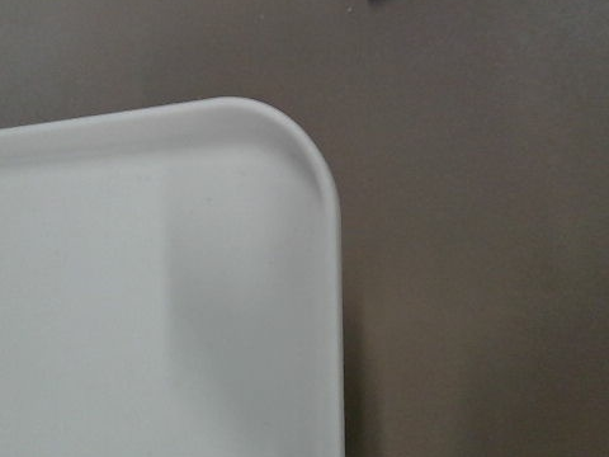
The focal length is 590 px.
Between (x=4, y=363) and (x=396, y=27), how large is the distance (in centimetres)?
22.8

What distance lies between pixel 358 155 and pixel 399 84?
3.8 centimetres

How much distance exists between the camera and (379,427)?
0.894 feet

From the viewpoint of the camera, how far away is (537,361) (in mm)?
248

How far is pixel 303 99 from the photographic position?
11.69 inches

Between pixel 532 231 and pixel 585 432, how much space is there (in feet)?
0.27

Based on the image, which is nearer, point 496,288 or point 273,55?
point 496,288

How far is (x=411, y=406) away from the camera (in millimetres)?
267

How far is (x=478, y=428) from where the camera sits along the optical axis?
255 mm

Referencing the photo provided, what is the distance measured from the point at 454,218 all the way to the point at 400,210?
0.082 ft

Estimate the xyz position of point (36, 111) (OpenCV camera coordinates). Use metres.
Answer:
(-0.173, -0.076, 0.371)

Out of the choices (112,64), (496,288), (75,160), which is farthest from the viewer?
(112,64)

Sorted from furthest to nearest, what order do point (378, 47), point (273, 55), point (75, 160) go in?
point (273, 55)
point (378, 47)
point (75, 160)

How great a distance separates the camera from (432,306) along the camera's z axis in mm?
266

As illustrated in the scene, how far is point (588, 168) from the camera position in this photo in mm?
244

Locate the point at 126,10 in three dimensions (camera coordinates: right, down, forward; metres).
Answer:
(-0.107, -0.131, 0.347)

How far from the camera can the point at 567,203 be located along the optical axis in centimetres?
24.6

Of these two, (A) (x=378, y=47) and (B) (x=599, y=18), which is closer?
(B) (x=599, y=18)

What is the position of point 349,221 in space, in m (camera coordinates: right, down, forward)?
(0.022, -0.003, 0.284)

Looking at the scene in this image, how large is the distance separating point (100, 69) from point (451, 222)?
0.23 metres

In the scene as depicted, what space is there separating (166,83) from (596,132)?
22.2 cm

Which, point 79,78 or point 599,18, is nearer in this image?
point 599,18

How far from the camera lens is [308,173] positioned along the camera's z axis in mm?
208
